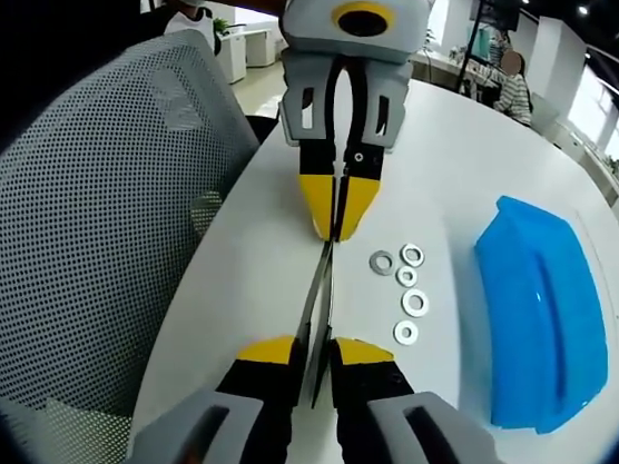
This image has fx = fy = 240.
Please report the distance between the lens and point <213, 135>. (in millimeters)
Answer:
207 millimeters.
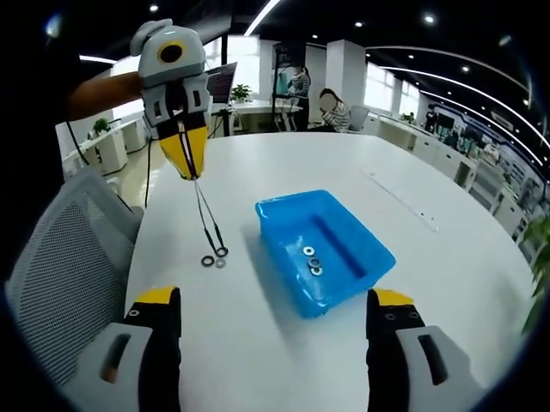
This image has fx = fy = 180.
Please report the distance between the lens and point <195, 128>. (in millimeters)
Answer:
152 millimeters.
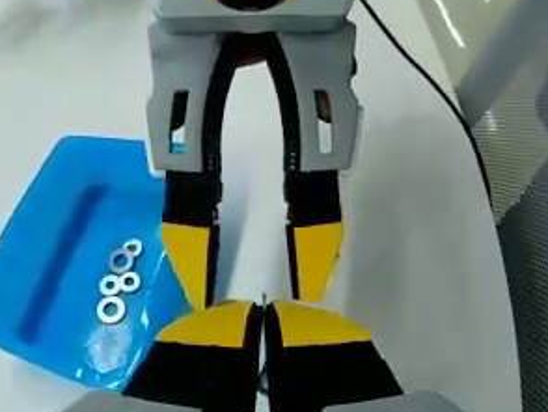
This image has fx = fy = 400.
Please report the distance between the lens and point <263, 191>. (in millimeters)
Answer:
305 millimeters.
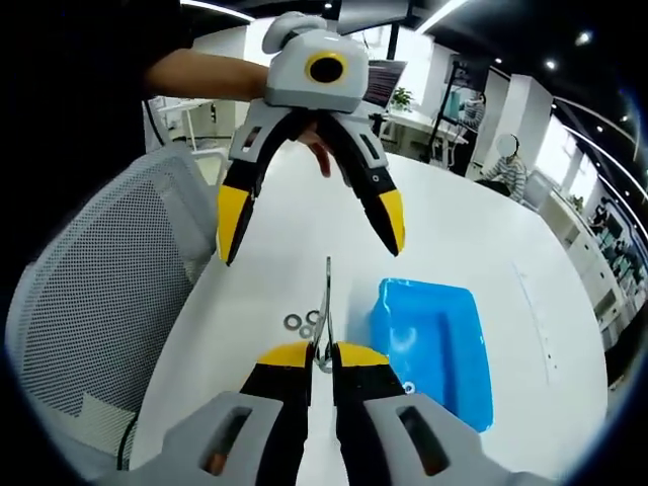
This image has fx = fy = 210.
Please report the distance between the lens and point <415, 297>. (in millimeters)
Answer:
223 millimeters.
